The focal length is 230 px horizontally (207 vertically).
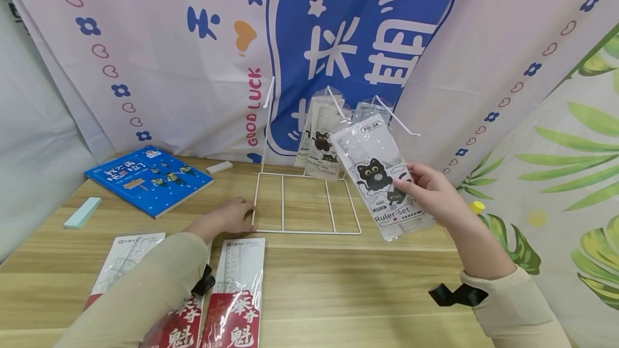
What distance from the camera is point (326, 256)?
0.488 metres

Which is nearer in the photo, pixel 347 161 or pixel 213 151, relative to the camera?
pixel 347 161

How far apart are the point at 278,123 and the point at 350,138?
1.040 ft

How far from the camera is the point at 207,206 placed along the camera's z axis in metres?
0.527

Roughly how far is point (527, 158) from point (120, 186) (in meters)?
0.953

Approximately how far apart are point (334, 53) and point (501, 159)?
54.6 centimetres

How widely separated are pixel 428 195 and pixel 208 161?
56.7cm

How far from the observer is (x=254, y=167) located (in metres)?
0.654

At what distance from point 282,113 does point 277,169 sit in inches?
7.03

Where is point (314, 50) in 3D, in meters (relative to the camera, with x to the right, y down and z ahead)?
(-0.005, -0.272, 0.457)

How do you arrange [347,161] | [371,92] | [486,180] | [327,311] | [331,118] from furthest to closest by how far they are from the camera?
1. [486,180]
2. [371,92]
3. [331,118]
4. [327,311]
5. [347,161]

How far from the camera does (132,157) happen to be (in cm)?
58.0

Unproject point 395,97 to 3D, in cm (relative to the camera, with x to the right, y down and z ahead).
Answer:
(18.3, -20.0, 54.3)

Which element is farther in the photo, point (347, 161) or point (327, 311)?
point (327, 311)

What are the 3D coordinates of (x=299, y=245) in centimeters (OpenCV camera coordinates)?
(-3.8, 16.7, 49.5)

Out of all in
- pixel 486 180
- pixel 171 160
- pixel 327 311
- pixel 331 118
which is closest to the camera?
pixel 327 311

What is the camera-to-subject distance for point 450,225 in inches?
12.09

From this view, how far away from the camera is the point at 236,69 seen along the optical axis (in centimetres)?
46.8

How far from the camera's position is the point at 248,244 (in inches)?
18.19

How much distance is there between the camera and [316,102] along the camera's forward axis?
0.472 metres

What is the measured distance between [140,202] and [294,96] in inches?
16.44

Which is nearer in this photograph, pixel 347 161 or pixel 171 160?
pixel 347 161

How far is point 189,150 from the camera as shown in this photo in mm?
641
